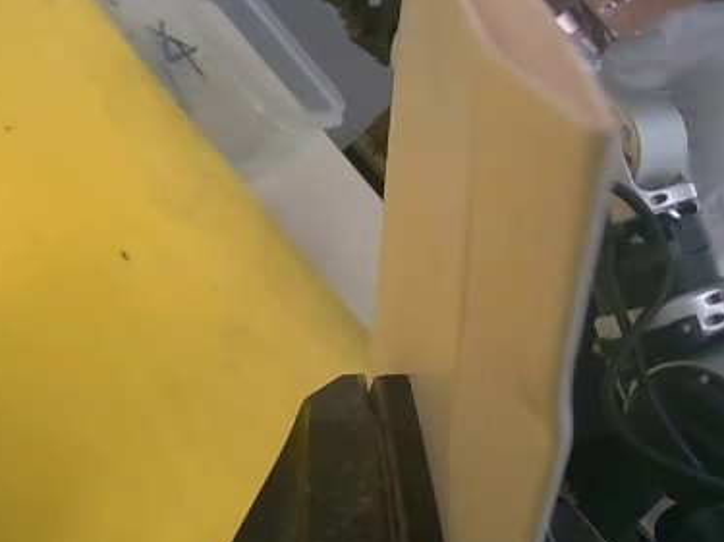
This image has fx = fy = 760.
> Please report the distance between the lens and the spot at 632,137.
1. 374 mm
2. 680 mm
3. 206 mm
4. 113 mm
1
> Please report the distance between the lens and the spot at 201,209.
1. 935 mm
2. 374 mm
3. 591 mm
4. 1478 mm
2
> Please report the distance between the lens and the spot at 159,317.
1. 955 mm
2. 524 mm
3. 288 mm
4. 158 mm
3
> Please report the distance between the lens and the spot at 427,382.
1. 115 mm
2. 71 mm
2
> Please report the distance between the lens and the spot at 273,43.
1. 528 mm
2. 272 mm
1
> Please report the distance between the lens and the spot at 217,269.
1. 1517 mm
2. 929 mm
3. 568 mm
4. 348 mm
4
